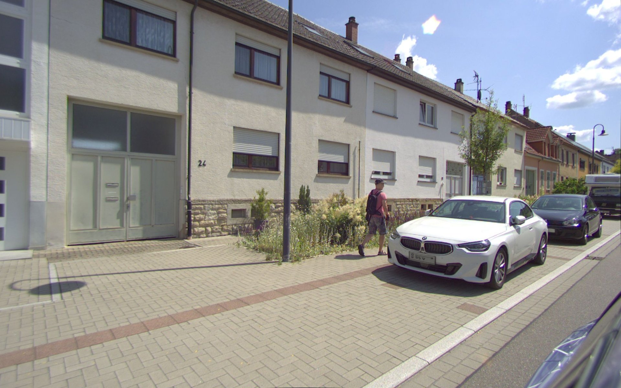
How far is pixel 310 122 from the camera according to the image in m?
12.2

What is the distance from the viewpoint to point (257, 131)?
10.9 metres

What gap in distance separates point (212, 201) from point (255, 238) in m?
2.14

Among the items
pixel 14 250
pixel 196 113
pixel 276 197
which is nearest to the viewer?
pixel 14 250

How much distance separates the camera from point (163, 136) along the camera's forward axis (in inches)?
419

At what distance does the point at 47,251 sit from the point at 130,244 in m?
1.62

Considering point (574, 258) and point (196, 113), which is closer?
point (574, 258)

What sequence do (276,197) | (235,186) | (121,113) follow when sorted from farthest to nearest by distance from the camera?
(276,197)
(235,186)
(121,113)

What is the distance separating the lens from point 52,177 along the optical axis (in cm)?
735

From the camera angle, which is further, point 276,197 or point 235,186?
point 276,197

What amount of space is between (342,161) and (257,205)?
15.3 feet

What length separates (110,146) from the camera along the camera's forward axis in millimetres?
8283

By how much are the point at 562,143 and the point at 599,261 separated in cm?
3467

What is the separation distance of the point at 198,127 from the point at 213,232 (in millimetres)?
3060

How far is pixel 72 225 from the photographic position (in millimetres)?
7828

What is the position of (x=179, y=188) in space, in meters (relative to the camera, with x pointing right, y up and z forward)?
(-3.71, 0.05, 9.40)

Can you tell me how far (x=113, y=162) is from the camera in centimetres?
836

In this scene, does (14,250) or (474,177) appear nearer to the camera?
(14,250)

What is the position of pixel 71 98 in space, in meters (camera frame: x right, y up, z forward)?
(-5.66, 2.14, 7.74)

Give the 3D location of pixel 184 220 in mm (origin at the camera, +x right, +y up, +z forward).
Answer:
(-3487, -834, 9208)

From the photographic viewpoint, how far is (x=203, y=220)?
9.54 meters

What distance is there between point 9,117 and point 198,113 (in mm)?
4162

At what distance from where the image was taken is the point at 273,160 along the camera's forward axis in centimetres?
1181
